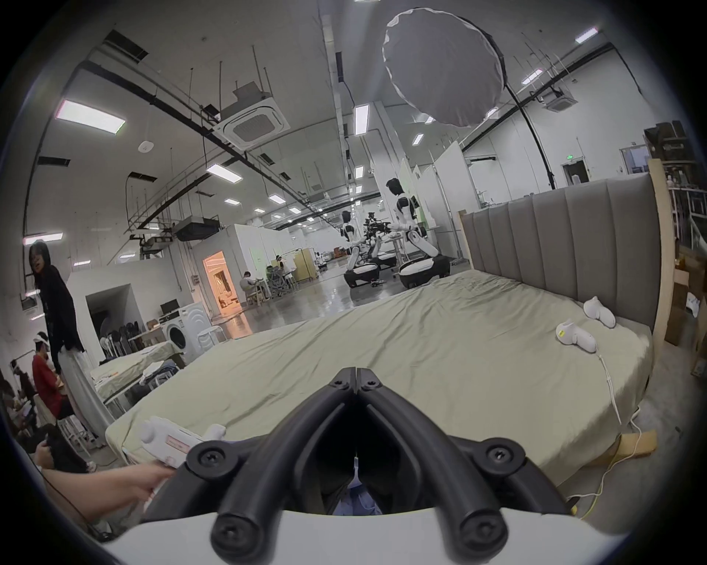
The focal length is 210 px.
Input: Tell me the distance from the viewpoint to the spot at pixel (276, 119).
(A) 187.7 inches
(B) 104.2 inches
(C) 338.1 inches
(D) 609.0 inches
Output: (B)
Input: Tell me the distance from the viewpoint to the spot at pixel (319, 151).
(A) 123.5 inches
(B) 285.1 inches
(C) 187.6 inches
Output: (B)
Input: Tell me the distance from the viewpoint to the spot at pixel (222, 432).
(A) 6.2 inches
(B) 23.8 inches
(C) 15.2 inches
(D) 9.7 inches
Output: (D)
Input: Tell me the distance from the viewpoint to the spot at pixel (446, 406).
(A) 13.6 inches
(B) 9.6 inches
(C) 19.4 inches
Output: (A)
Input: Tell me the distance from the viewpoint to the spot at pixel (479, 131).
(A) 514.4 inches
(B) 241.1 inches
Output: (B)
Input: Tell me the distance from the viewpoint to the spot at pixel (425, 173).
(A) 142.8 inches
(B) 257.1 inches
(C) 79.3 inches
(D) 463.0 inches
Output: (A)
